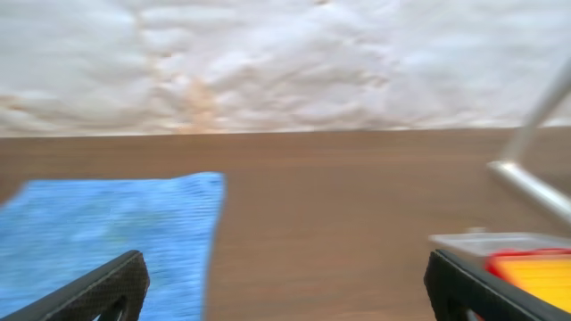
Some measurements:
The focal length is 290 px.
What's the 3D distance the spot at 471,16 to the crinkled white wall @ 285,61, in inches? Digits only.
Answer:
14.8
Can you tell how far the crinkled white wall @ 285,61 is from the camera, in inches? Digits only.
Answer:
22.8
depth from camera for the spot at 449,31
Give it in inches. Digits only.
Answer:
22.6
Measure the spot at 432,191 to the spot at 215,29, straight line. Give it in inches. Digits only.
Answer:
18.7
